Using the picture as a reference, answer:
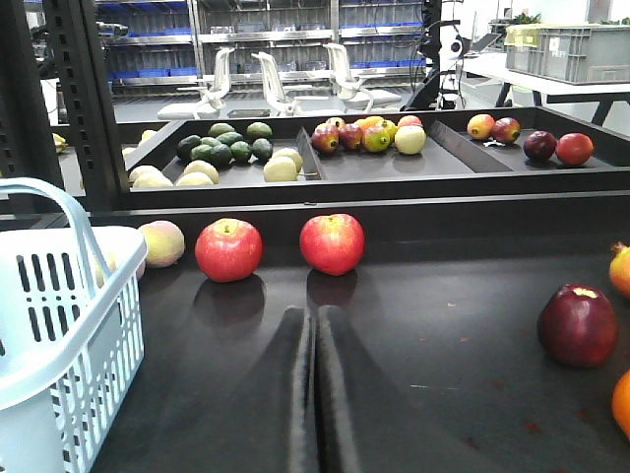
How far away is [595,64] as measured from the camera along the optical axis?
6.603ft

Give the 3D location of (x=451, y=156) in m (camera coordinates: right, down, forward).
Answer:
(0.388, -0.185, 1.352)

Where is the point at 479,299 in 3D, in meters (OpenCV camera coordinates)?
(0.229, 0.104, 0.664)

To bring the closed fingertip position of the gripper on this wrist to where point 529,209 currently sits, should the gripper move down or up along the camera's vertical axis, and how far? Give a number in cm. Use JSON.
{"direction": "up", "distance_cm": 5.3}

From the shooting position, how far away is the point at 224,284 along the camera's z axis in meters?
0.73

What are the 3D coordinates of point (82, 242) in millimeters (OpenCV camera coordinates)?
(-184, 16, 395)

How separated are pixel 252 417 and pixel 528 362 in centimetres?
54.3

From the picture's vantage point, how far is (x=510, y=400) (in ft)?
1.60

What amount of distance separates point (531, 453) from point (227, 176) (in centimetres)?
95.6

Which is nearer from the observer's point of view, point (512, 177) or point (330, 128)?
point (512, 177)

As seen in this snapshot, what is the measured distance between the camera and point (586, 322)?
19.48 inches

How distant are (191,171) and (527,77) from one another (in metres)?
1.94

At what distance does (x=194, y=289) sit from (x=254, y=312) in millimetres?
118

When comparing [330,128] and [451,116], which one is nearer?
[330,128]

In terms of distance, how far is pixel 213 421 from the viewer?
72mm

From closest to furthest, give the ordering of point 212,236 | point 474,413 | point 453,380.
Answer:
point 474,413 < point 453,380 < point 212,236

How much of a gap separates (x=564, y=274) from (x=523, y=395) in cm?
29.6

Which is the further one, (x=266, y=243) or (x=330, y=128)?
(x=330, y=128)

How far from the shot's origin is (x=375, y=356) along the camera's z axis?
0.56 metres

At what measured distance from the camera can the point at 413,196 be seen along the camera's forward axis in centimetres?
93.9

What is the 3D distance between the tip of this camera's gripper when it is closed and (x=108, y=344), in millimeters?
385

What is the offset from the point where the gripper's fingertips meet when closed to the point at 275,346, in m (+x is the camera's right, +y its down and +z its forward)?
(-0.007, -0.006, -0.024)

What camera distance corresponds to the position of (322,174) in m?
1.10

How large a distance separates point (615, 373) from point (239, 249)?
476mm

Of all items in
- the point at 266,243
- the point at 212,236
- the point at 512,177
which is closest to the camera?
the point at 212,236

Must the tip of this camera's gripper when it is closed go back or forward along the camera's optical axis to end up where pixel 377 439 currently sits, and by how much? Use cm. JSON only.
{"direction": "back", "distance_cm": 5.4}

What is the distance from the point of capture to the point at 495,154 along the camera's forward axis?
1.35 m
